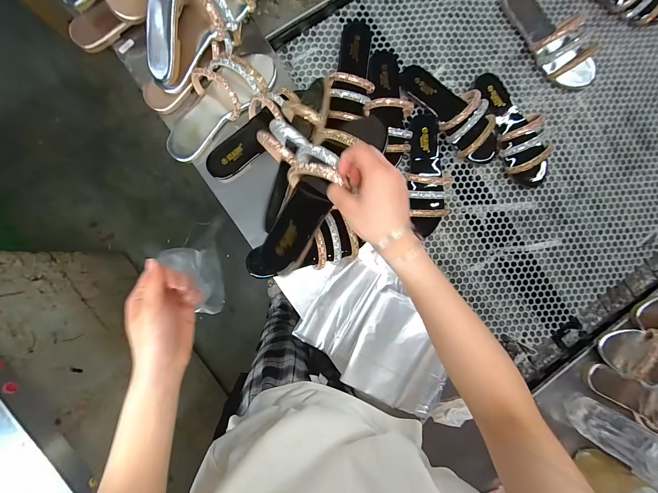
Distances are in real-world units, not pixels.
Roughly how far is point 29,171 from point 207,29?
1246 millimetres

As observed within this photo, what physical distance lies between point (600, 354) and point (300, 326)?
57.3cm

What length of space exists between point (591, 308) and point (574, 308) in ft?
0.126

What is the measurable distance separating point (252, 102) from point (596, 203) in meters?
0.738

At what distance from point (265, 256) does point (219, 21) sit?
1.232 feet

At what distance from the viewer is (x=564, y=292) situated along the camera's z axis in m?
0.613

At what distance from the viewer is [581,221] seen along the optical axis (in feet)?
2.048

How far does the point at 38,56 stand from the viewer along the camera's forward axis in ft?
3.916

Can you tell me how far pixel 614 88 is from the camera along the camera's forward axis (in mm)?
640

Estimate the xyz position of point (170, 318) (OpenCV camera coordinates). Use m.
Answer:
(-0.165, 0.075, 0.305)

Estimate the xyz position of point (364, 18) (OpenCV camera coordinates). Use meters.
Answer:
(0.073, -0.467, 0.599)

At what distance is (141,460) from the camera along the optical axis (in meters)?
0.277

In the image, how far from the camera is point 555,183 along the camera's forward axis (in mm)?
625

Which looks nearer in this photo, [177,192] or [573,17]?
[573,17]

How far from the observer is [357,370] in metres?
0.553

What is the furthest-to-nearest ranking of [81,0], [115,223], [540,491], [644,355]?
[115,223] > [644,355] > [81,0] > [540,491]

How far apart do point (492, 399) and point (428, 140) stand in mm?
472

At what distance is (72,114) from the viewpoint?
4.181 feet

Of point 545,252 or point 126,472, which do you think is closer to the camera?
point 126,472

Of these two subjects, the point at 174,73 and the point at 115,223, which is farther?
the point at 115,223

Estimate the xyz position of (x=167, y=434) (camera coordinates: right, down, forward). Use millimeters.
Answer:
(-168, 195, 303)

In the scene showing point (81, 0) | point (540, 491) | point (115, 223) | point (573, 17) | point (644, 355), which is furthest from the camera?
point (115, 223)

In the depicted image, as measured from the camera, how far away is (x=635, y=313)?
57.8 cm
